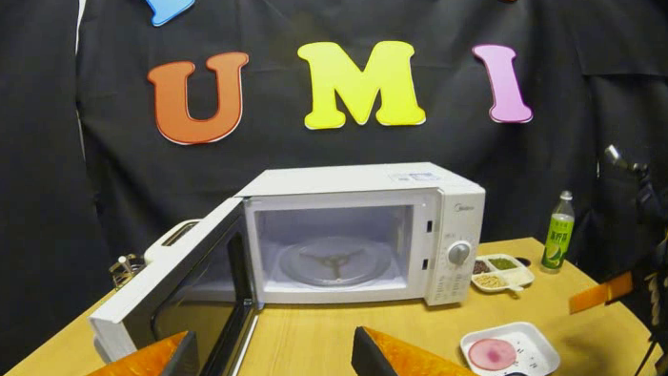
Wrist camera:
> Can you tell how far the microwave oven @ (370,230) is from the camera? (Unit: cm) Round it.
around 63 centimetres
> Can you tell how far point (502,261) is from the camera? (Unit: cm) Round it.
around 61 centimetres
> Can you tell how far point (259,248) is from the camera? (Unit: cm) Round it.
around 49 centimetres
> Can you tell how far point (189,71) is from the camera? (Unit: cm) Round it.
around 73 centimetres
> Can you tell how far point (403,250) is from the camera? (Unit: cm) Round it.
around 53 centimetres
> Can you tell how far point (145,100) is from the camera? (Unit: cm) Round it.
around 72 centimetres
> At what distance from the camera does point (347,200) appear? (Unit: cm) Round it.
around 44 centimetres
